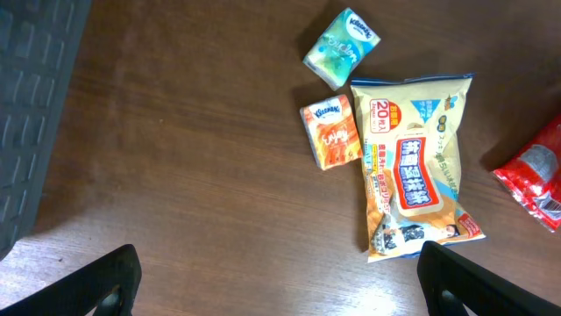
(1) Width across the orange pack at [328, 118], please. Answer in centimeters.
Solution: That'd be about 5.2 centimetres.
(2) Depth reading at the bag at [529, 175], in centimeters?
Solution: I'd say 34.7 centimetres.
(3) Camera-to-packet at [409, 111] range, in centimeters?
Solution: That's 31.9 centimetres.
